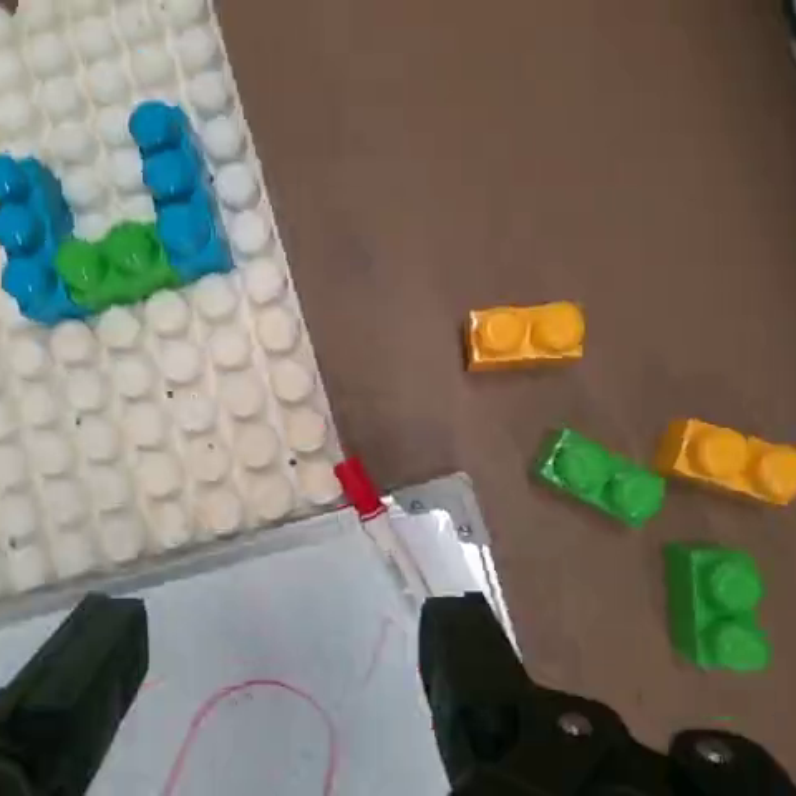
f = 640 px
From the camera's view, would pushing the green block near 715,589 on its right side make it slide toward the white baseplate? yes
If the white baseplate were pushed straight away from the green block near 715,589, which way would it move from the camera's view, right or left? left
If the photo were flipped upside down, which of the white baseplate or the green block near 715,589 would end up nearer the top edge? the green block
If y counts upward from the bottom of the image, does min(y of the white baseplate, y of the green block near 715,589) equal the y of the white baseplate? no
